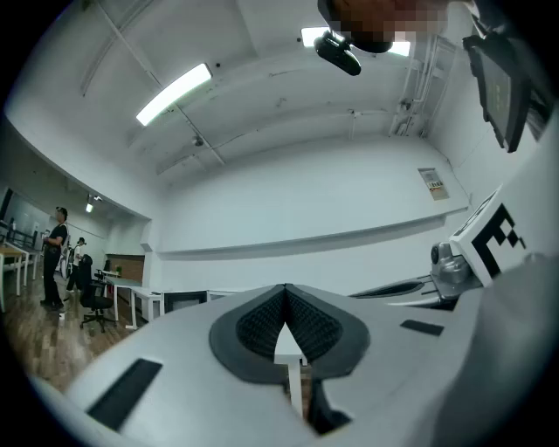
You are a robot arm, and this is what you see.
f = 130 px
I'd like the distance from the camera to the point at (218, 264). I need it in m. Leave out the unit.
1.65
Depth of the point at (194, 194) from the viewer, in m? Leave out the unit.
2.06
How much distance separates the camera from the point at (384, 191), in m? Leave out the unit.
1.32
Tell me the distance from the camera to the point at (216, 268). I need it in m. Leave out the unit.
1.64
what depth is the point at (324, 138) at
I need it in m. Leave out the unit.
1.81
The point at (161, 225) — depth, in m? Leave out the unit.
2.07
